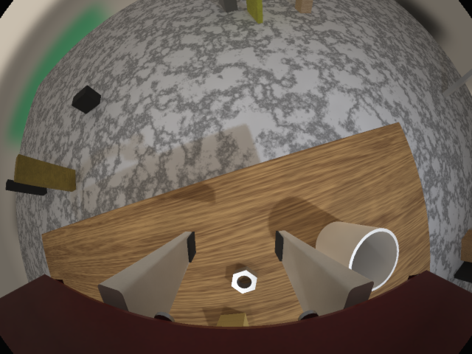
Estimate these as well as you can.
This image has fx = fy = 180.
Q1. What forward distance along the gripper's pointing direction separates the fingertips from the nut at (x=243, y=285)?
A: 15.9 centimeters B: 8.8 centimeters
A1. B

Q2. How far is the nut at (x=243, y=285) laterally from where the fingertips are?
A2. right by 1.2 centimeters

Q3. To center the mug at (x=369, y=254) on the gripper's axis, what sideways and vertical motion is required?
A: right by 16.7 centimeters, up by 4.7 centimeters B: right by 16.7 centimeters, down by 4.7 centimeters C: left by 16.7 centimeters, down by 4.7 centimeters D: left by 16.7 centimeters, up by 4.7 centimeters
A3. B

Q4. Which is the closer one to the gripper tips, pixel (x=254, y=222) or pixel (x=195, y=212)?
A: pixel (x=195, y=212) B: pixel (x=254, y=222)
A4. B

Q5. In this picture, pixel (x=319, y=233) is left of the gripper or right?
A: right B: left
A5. A

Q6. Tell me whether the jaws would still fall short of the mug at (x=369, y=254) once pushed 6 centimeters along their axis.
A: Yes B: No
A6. B

